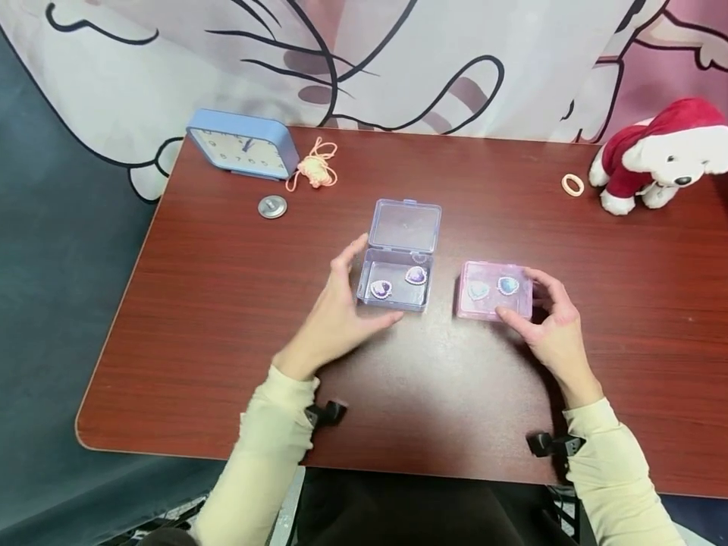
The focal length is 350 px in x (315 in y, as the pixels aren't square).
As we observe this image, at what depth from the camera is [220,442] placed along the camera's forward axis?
1.595 feet

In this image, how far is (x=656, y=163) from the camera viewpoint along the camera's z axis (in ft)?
1.374

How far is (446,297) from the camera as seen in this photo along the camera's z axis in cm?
52.6

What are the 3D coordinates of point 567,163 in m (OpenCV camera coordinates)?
(0.360, -0.216, 0.586)

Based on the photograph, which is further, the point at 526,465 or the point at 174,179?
the point at 174,179

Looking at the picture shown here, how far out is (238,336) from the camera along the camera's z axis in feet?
1.783

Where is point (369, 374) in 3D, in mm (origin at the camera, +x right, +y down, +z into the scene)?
(8, 158, 499)

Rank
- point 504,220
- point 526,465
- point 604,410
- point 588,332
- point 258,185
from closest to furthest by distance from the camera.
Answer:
1. point 604,410
2. point 526,465
3. point 588,332
4. point 504,220
5. point 258,185

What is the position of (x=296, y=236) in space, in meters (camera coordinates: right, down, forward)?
(-0.107, -0.066, 0.595)

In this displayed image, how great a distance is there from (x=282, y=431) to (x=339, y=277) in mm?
195

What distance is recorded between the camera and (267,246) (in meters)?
0.596

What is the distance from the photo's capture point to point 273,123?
0.556m

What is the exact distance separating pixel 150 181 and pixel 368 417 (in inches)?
21.76

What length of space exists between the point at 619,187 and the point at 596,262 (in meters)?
0.132

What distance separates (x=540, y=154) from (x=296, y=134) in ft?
1.483

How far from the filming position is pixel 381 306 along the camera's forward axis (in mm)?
531

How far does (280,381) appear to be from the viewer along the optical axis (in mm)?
415

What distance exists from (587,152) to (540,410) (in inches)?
19.57

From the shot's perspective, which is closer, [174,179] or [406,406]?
[406,406]

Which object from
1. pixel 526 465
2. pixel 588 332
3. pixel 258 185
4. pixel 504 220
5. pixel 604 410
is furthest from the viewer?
pixel 258 185

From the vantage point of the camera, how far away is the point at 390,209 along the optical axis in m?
0.528

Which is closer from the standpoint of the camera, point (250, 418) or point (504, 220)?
point (250, 418)

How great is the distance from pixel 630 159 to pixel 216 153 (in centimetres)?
63.5
